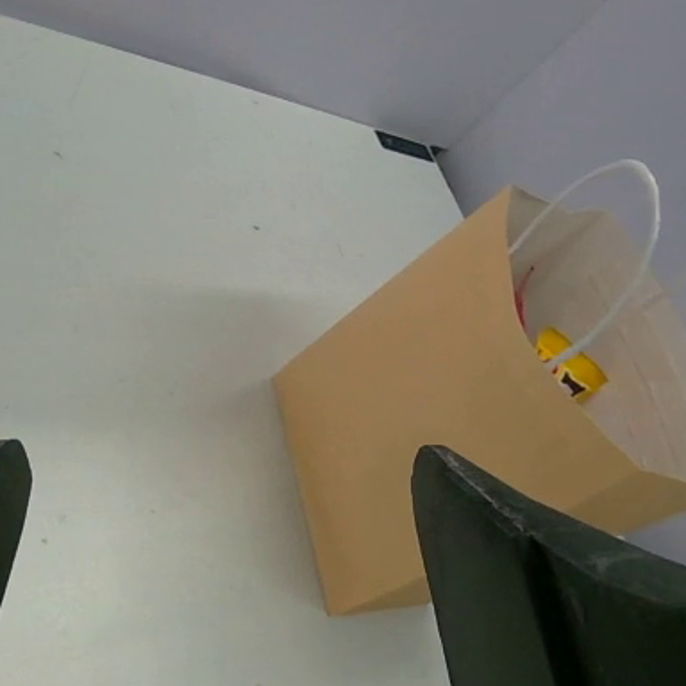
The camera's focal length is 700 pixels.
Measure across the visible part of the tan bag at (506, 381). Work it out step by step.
Physical size ≈ 29.2 cm
Edge pixels: (293, 455), (680, 321)
Size in pixels = √((680 - 293)² + (455 - 321)²) = 410 px
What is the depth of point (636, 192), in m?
0.842
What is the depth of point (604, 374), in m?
0.492
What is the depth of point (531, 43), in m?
0.904
